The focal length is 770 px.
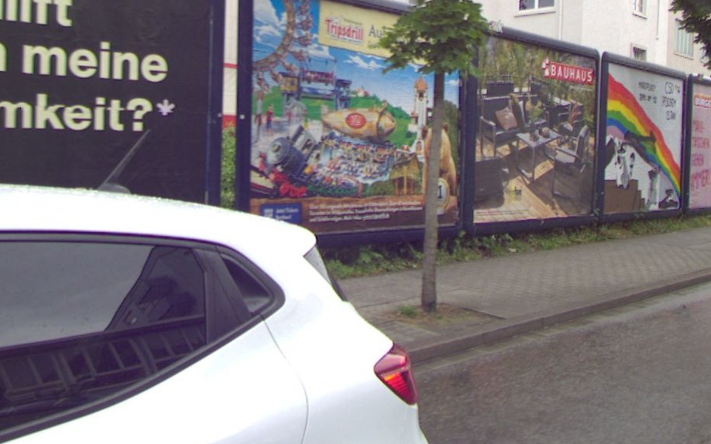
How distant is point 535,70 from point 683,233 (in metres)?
5.12

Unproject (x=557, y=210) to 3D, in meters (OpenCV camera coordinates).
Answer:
(3.10, -0.20, 12.44)

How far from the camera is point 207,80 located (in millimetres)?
7524

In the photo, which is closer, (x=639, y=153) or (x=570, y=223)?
(x=570, y=223)

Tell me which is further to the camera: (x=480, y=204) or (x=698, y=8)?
(x=698, y=8)

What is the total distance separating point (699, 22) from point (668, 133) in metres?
2.69

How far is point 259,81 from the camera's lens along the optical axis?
7.78 m

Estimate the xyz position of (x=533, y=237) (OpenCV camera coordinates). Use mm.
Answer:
(2631, 205, 11964)

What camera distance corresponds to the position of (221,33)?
24.7 ft

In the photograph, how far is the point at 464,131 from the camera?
1032 cm

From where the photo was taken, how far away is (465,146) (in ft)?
33.9

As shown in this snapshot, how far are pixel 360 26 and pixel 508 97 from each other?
10.4 feet

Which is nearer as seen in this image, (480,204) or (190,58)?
(190,58)

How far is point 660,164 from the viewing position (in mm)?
15312

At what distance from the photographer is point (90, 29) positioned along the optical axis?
274 inches

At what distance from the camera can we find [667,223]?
15741mm

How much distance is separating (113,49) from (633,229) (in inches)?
416

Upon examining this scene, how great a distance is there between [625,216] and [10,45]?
1104 cm

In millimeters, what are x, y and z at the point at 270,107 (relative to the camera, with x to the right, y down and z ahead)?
(-899, -1156, 7953)

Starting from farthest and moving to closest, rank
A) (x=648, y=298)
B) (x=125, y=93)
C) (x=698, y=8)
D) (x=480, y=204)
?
1. (x=698, y=8)
2. (x=480, y=204)
3. (x=648, y=298)
4. (x=125, y=93)

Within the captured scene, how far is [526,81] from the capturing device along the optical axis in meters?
11.5

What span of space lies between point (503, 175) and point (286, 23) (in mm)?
4447

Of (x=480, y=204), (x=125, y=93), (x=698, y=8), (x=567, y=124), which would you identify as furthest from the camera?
(x=698, y=8)
